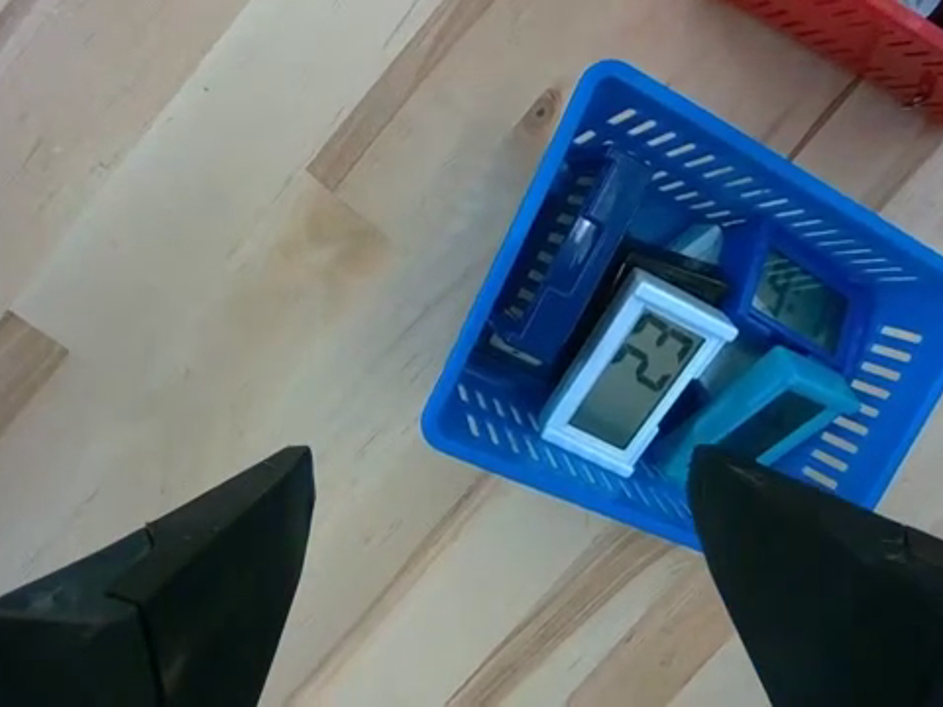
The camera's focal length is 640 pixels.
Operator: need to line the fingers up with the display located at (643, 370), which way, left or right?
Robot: right
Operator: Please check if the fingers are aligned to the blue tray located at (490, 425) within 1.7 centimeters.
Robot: no
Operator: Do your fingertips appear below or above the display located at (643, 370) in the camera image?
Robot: below
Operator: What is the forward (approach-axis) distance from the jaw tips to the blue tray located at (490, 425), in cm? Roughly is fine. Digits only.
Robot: 9
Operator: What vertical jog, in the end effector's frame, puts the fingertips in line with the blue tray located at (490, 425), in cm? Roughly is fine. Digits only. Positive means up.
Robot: -3
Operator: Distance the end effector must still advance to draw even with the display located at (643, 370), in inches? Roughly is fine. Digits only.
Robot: 4
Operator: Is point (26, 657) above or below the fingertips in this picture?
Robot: below
